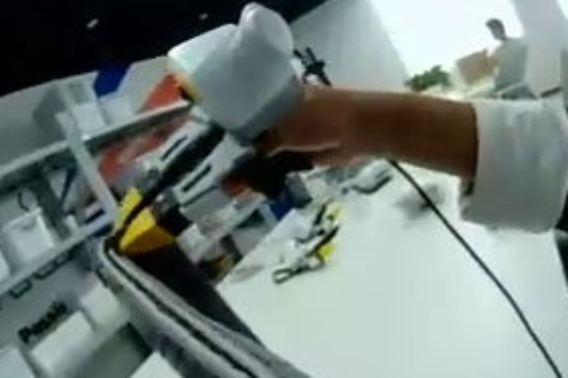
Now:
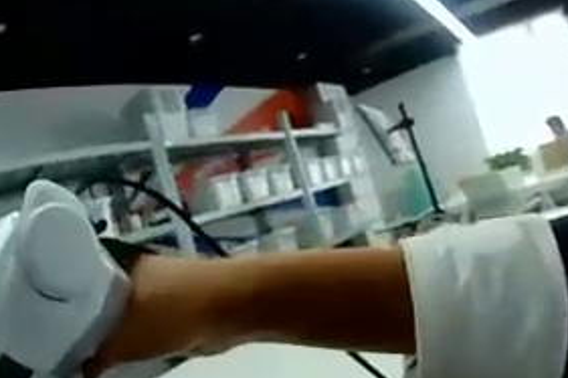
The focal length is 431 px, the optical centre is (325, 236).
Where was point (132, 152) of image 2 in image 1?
[52, 154]
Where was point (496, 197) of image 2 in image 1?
hidden
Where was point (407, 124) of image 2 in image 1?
[317, 67]
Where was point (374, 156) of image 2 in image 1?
hidden
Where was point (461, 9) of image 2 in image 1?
out of view
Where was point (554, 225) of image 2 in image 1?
moved
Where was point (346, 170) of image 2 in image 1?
hidden
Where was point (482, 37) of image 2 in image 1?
out of view
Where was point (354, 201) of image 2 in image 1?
hidden
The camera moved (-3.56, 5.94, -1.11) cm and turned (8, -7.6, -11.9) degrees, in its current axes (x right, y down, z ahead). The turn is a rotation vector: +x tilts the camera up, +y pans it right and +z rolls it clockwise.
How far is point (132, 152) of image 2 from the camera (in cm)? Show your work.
In image 1: (52, 154)
Lens distortion: too large to triangulate
Depth by eye: about 256.4 cm
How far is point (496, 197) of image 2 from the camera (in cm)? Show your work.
In image 1: hidden, so can't triangulate
Depth by eye: about 291.8 cm
